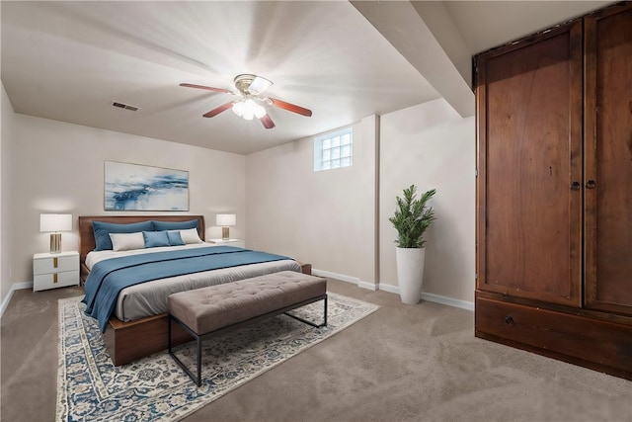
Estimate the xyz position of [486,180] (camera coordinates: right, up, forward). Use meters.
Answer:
(1.45, 0.26, 2.34)

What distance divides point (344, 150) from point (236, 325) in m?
3.35

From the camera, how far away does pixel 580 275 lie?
1.93 metres

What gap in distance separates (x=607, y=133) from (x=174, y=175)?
5.88 metres

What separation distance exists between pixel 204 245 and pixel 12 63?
305 centimetres

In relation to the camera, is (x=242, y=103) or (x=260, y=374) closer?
(x=260, y=374)

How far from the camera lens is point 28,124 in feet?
13.0

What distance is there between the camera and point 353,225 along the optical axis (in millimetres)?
4359

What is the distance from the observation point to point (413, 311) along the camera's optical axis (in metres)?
3.13

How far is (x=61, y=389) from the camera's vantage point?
1741 mm

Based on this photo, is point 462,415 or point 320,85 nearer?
point 462,415

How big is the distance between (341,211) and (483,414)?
3241 millimetres

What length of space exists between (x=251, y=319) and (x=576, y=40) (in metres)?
3.12

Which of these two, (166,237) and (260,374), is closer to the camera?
(260,374)

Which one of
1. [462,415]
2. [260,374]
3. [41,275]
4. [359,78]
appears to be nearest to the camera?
[462,415]

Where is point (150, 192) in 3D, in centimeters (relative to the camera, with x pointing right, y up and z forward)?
(-304, 34, 506)

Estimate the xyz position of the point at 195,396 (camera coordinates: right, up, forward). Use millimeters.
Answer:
(-741, -1137, 1687)

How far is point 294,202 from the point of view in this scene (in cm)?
535

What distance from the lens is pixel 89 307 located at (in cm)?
262

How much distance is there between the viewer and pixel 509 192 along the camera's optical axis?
223cm

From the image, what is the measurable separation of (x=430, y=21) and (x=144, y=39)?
215 cm

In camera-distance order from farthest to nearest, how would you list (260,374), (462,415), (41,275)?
(41,275) → (260,374) → (462,415)

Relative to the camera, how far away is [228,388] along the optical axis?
5.78 feet
